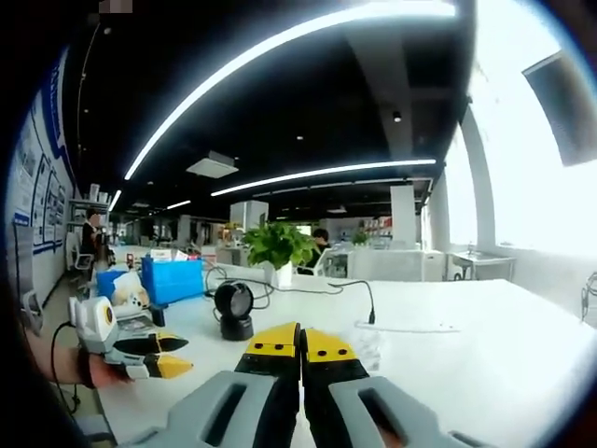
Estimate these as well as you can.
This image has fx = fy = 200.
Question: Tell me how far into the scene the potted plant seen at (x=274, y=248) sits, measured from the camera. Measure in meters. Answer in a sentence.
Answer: The distance from the camera to the potted plant seen at (x=274, y=248) is 0.88 m.

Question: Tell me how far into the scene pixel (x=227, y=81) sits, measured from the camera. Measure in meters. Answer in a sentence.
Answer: The distance from the camera to pixel (x=227, y=81) is 1.74 m.

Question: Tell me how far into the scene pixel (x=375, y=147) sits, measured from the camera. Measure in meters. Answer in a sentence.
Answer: The distance from the camera to pixel (x=375, y=147) is 3.31 m.

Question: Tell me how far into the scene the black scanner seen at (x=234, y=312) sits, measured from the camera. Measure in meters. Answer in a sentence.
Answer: The distance from the camera to the black scanner seen at (x=234, y=312) is 0.39 m.

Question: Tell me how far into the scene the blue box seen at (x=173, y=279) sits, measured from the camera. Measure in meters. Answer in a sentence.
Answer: The distance from the camera to the blue box seen at (x=173, y=279) is 0.55 m.

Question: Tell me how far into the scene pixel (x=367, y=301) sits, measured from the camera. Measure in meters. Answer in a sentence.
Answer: The distance from the camera to pixel (x=367, y=301) is 0.67 m.

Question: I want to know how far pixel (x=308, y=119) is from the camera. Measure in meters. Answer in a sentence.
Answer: From where the picture was taken, pixel (x=308, y=119) is about 2.63 m away.

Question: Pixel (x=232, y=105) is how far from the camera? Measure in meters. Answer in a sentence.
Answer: Looking through the camera, pixel (x=232, y=105) is about 2.20 m away.

